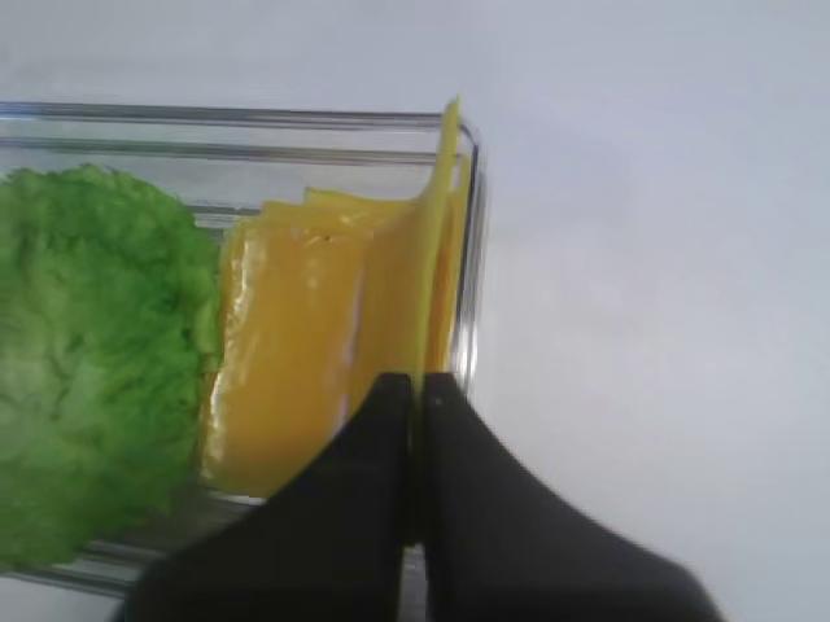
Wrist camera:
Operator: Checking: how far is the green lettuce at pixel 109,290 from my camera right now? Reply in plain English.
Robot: Seen from the camera, the green lettuce at pixel 109,290 lies at a depth of 21.2 centimeters.
